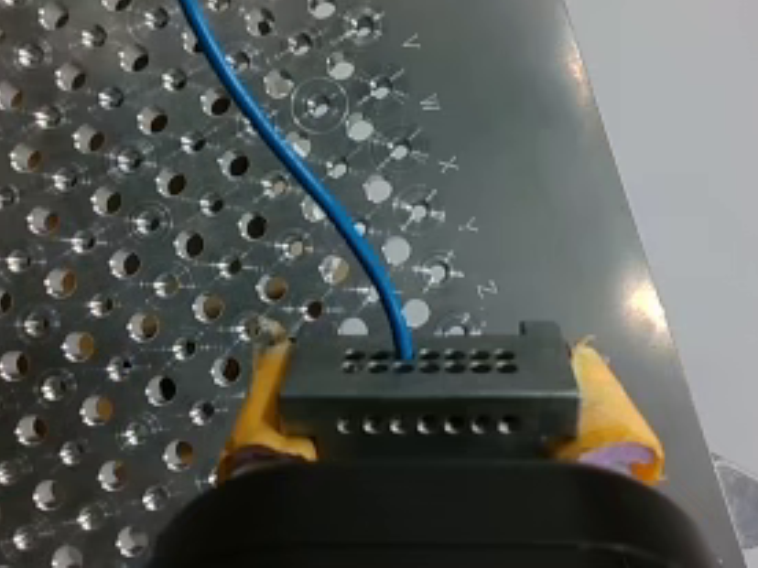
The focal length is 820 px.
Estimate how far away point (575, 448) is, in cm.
10.8
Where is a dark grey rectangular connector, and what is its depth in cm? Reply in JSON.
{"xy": [479, 401], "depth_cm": 10.6}
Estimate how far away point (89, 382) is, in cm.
24.9
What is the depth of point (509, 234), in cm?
25.3
